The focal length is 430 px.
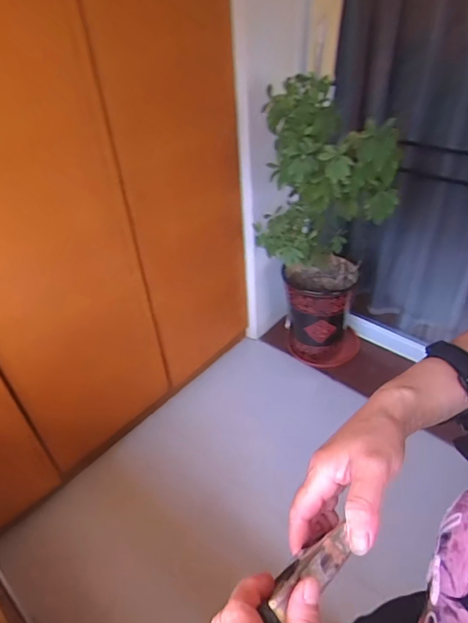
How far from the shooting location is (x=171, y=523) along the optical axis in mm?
1411

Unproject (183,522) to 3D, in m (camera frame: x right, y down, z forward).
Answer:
(-0.170, 0.706, 1.424)

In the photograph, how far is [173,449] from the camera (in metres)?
1.56

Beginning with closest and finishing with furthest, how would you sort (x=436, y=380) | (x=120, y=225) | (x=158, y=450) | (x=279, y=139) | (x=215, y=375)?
(x=436, y=380), (x=279, y=139), (x=120, y=225), (x=158, y=450), (x=215, y=375)

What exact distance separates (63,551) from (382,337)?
1.36 meters

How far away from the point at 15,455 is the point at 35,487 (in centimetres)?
14.9

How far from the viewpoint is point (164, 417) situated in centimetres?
161.1

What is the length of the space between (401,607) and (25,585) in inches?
39.69

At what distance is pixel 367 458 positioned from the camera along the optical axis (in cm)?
30.4

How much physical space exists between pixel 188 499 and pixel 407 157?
4.276ft

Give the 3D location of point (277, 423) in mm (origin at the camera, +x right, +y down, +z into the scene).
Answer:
(164, 425, 1618)

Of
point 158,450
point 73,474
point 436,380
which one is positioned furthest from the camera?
point 158,450

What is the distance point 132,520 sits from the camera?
138.3 centimetres

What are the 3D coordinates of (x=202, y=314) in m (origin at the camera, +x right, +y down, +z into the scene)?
(-0.120, 0.012, 1.619)

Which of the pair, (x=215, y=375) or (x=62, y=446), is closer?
(x=62, y=446)

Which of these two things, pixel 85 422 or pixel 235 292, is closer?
pixel 85 422

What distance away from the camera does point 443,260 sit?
178.5 centimetres

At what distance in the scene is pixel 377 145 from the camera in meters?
0.92

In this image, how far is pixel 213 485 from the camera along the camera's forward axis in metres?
1.52

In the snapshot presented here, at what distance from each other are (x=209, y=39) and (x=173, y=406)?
1199 millimetres

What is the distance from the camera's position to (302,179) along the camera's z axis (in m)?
1.11

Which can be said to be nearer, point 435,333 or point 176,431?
point 176,431

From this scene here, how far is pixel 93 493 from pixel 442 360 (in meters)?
1.32
